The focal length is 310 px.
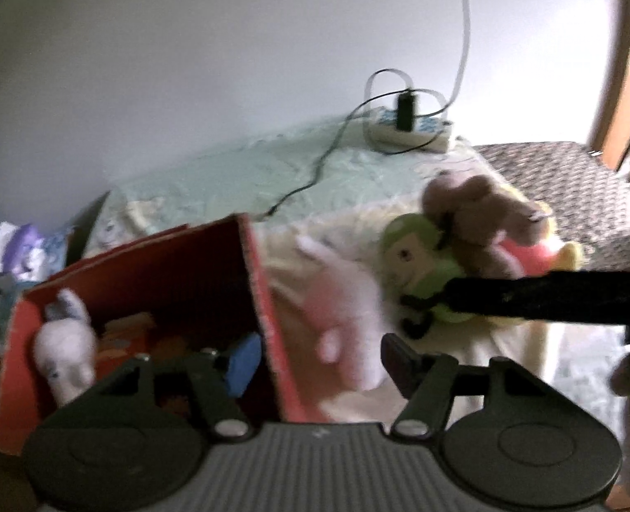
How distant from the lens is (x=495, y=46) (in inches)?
21.30

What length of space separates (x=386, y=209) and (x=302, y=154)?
0.212 metres

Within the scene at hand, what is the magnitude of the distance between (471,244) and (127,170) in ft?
2.182

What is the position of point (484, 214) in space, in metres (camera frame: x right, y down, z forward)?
(0.162, -0.041, 0.260)

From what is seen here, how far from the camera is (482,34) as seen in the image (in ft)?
1.684

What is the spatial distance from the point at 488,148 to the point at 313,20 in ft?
1.954

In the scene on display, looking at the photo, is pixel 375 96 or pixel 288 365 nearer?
pixel 288 365

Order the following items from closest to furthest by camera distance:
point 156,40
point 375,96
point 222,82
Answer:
1. point 156,40
2. point 222,82
3. point 375,96

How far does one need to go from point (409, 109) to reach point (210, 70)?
0.379m

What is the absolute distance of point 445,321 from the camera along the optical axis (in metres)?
0.307

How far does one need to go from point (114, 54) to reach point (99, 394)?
61.4 cm

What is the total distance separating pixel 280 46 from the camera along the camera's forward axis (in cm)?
48.4

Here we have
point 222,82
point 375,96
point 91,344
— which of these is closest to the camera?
point 91,344

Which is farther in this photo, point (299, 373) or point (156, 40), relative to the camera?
point (156, 40)

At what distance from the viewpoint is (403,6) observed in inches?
17.90

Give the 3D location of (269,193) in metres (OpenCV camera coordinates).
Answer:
(-0.074, -0.100, 0.484)

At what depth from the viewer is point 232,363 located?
9.8 cm

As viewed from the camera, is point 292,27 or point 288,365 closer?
point 288,365

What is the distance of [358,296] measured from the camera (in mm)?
267

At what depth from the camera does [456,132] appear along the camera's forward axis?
0.527 meters

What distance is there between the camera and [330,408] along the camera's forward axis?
263 millimetres

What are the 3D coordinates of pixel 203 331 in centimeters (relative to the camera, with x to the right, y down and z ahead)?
(-11.4, 7.6, 29.0)

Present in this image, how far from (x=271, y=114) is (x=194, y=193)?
0.760 ft
